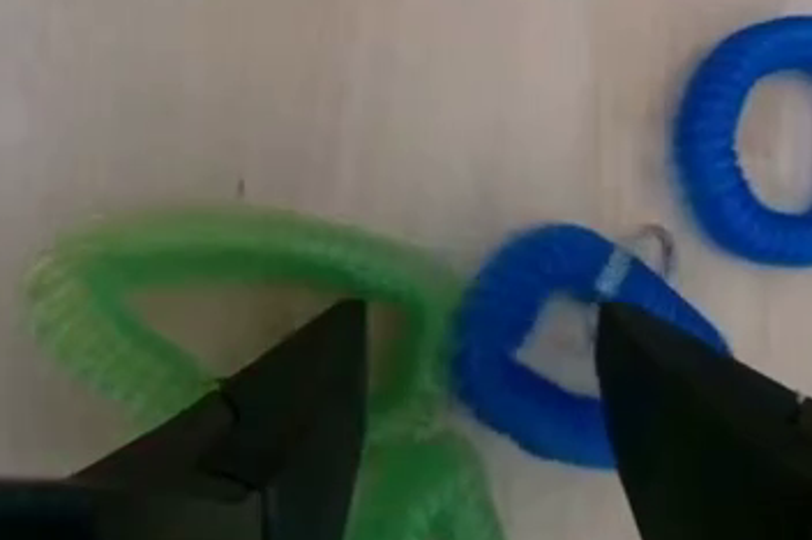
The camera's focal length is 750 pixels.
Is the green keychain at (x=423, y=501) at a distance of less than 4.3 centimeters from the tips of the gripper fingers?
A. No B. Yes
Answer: B
